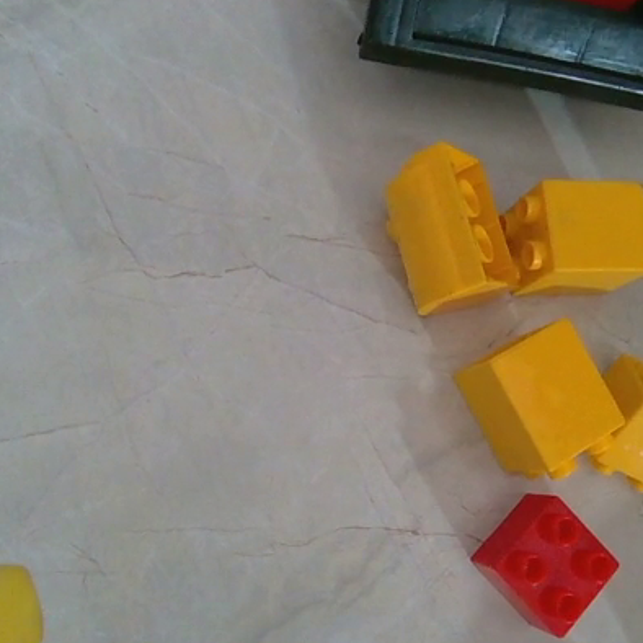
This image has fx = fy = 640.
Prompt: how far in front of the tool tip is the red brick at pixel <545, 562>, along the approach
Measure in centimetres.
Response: 8.1 centimetres

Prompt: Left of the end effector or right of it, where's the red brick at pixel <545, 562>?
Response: right

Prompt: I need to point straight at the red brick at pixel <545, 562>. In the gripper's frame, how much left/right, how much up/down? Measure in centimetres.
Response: 5.9 centimetres right, then 7.1 centimetres down

